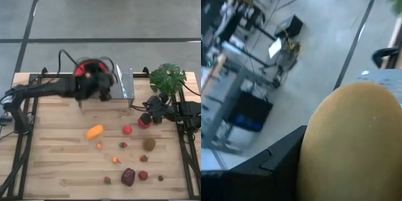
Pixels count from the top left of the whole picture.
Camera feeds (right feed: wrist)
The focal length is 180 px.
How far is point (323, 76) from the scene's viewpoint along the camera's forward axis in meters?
2.16

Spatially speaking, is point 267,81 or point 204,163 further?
point 204,163

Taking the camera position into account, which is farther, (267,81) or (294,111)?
(267,81)

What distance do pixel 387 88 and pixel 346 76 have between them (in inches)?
63.60

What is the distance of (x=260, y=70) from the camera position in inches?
135.53

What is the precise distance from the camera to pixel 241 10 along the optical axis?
295.8cm

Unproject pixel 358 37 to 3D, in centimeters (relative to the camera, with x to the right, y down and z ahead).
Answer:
(64.2, -72.2, 198.2)

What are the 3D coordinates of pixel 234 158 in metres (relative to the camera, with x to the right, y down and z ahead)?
(-1.041, 0.921, 3.048)

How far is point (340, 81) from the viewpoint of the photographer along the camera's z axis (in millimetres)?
1901

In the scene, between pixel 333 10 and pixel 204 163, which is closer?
pixel 333 10

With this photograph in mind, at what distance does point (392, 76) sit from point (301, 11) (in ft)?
12.06

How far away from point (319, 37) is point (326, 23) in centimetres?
24.5

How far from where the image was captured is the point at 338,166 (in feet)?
0.22

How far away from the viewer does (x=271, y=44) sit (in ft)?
11.61

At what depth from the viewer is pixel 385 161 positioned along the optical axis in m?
0.07

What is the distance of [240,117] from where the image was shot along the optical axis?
2.59 m

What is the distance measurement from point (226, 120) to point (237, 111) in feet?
0.55
